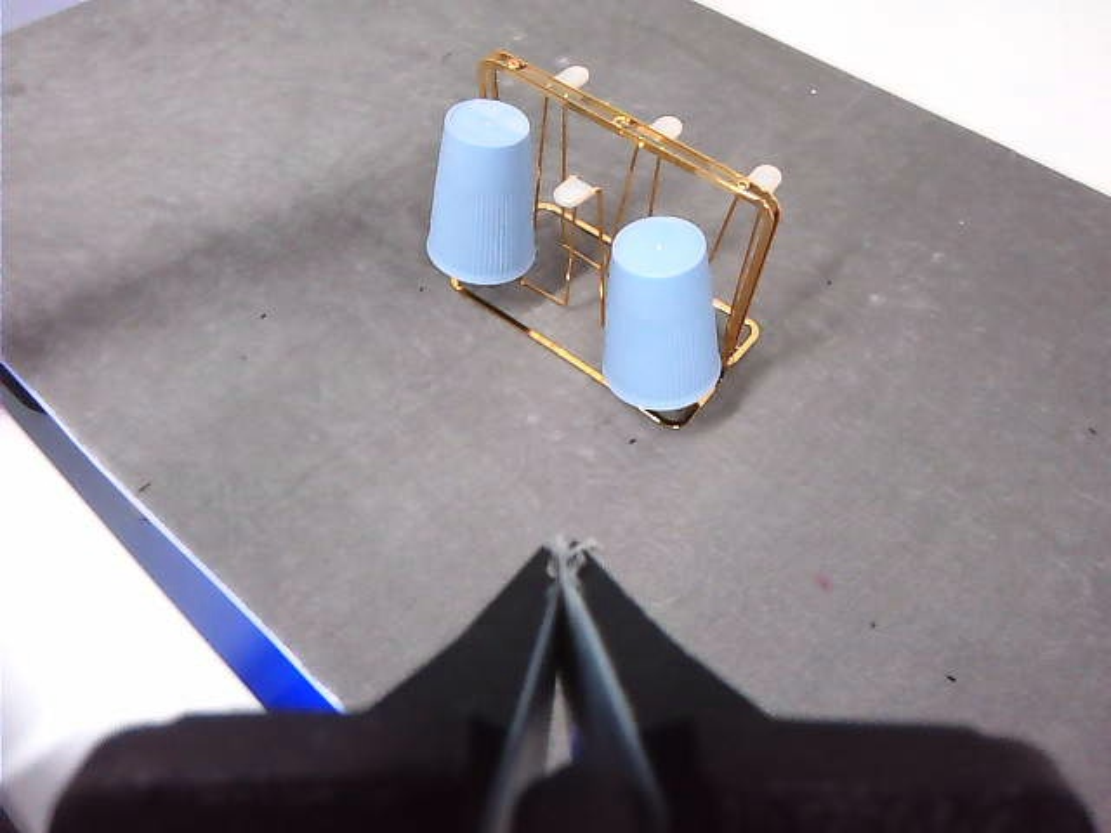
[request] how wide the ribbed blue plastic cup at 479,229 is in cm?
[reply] 6.5 centimetres
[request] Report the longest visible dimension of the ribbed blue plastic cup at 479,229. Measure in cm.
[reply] 11.9 centimetres
